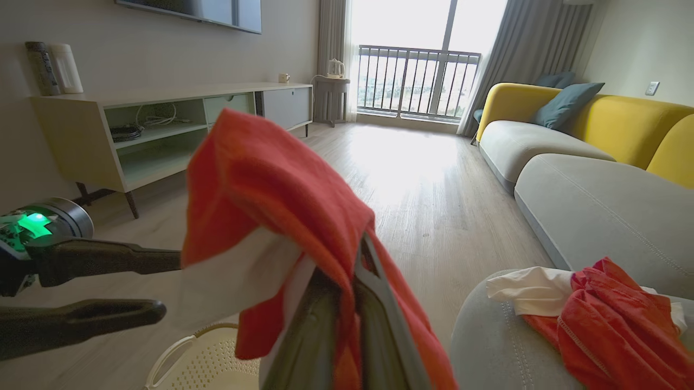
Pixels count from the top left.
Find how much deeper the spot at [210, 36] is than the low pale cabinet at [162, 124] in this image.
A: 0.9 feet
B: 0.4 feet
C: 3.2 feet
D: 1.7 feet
D
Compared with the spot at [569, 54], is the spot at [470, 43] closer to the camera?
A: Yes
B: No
B
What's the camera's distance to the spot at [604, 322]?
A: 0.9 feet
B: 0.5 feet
A
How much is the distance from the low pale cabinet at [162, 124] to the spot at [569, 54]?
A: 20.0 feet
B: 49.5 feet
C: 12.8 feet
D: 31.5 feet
C
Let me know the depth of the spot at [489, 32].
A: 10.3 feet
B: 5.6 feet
A
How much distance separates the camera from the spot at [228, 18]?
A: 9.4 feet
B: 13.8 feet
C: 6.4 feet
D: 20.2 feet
C
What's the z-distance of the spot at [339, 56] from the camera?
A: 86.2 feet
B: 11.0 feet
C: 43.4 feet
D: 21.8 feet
B
